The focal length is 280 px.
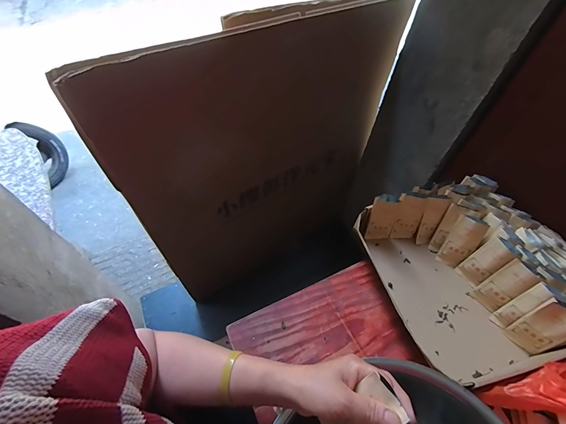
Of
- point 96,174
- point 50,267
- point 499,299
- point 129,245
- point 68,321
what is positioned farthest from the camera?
point 96,174

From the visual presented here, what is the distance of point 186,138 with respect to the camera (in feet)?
1.926

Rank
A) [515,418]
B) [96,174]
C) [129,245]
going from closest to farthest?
[515,418]
[129,245]
[96,174]

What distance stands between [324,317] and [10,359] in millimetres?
414

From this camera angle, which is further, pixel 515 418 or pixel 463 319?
pixel 463 319

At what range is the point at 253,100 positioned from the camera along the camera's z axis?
23.52 inches

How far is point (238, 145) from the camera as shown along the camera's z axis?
2.182 ft

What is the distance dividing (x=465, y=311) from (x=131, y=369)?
1.766 ft

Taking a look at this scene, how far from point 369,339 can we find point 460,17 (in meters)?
0.638

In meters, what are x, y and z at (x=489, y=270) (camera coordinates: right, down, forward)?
(0.372, 0.105, 0.499)

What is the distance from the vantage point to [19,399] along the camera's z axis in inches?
6.73

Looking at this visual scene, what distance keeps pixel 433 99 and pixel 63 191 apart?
1.735m

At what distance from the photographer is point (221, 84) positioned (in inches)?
21.19

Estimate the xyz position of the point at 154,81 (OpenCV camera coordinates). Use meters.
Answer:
(-0.215, -0.219, 0.464)

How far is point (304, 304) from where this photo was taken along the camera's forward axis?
1.671 ft

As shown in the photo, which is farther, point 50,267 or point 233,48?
point 50,267

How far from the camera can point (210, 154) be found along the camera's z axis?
0.643m

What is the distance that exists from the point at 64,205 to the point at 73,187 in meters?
0.120

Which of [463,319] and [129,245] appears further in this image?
[129,245]

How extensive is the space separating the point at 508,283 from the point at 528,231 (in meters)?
0.110

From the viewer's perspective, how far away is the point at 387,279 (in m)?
0.539

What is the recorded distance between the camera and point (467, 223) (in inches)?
20.39

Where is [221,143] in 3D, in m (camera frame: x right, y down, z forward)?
(-0.142, -0.157, 0.639)
